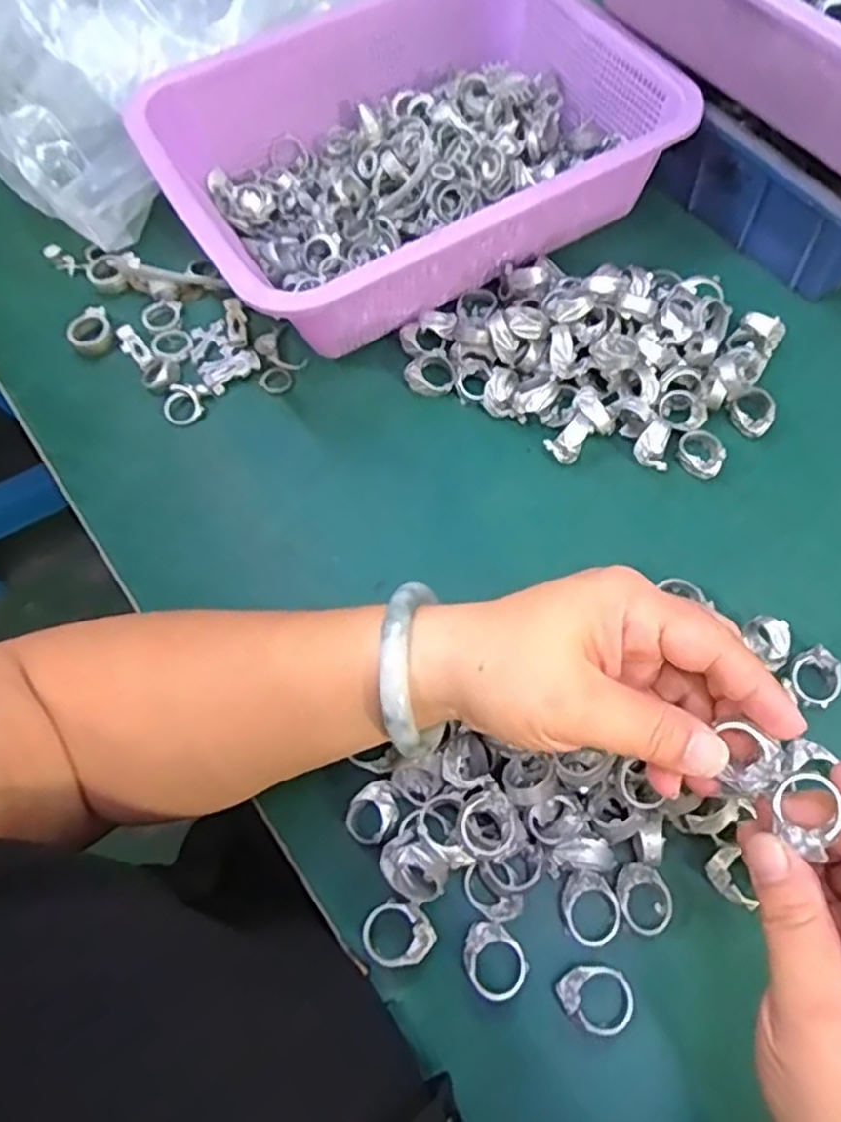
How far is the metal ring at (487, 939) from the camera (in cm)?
30.2
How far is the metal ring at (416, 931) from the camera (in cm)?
30.5
